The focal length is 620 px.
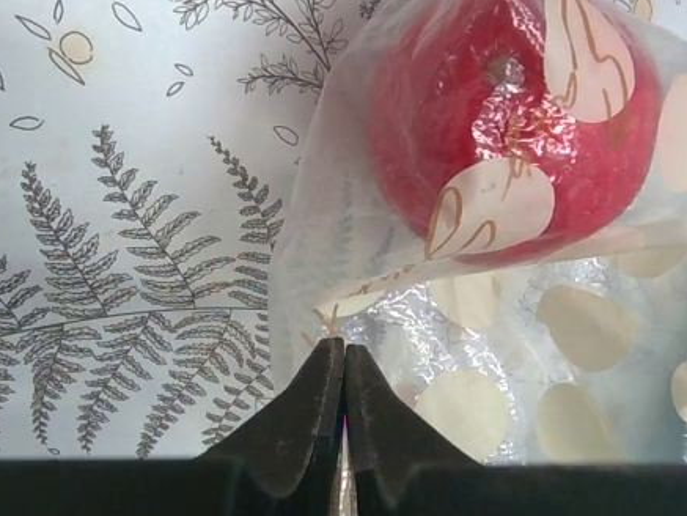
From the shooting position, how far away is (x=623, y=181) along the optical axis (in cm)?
13.9

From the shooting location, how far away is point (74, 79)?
0.492ft

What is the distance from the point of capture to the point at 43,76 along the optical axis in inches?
5.77

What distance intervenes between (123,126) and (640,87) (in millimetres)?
123

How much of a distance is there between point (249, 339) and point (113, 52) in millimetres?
90

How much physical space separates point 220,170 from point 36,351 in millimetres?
69

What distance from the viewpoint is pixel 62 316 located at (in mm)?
164

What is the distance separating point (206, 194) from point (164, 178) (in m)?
0.013

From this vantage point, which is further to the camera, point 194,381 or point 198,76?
point 194,381

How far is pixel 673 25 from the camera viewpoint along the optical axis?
24.7cm

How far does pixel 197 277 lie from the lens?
0.180 metres

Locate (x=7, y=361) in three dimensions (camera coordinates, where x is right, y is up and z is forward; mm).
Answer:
(-88, -27, 160)

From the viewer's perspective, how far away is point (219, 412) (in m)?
0.196

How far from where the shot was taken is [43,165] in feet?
0.498

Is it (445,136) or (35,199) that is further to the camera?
(35,199)

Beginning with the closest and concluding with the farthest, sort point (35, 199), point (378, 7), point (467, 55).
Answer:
point (467, 55) < point (35, 199) < point (378, 7)

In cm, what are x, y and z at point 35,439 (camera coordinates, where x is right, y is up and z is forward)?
(-8.6, -5.1, 17.0)

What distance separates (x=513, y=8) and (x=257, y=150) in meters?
0.082

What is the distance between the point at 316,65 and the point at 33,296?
0.099 meters

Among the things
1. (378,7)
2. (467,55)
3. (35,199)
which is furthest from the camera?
(378,7)

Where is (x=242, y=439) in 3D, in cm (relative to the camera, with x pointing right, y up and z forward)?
(-1.4, -2.6, 8.6)

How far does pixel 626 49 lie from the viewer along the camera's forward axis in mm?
135

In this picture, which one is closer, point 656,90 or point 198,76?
point 656,90
